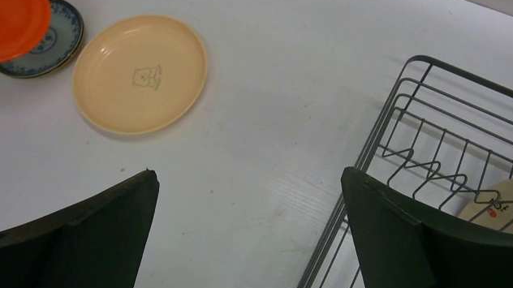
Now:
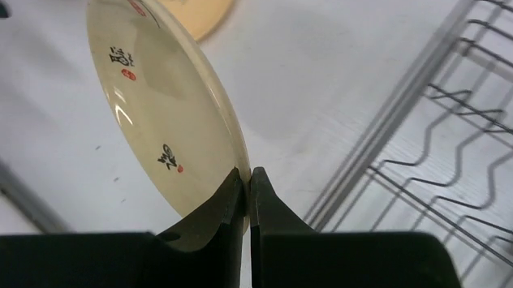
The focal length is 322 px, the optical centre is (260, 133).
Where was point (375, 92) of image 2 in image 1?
[336, 155]
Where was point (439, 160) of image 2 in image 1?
hidden
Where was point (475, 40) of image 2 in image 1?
[405, 109]
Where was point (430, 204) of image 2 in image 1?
hidden
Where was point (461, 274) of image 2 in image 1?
out of view
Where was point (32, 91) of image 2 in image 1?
out of view
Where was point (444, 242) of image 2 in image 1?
hidden
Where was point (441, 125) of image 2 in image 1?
[394, 178]
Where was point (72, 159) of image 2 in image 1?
hidden
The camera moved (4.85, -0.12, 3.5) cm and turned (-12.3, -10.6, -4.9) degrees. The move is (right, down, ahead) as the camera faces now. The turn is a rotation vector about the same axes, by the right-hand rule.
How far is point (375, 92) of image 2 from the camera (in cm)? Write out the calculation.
Same point in image 1: (336, 155)
Lens distortion: small
Without the rotation = (336, 155) rotated by (12.3, 10.6, 4.9) degrees = (404, 94)
Shift in x = 404 − 375 = 29 px
Pixels from centre = 404 − 260 = 144 px
Depth = (focal length × move right − pixels from centre × move ahead) ÷ shift = (322 × 4.85 − 144 × 3.5) ÷ 29 = (1561.7 − 504) ÷ 29 = 1057.7 ÷ 29 = 36.5 cm
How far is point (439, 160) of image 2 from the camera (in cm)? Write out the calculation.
Same point in image 1: hidden, so can't triangulate
Depth ≈ 34.3 cm
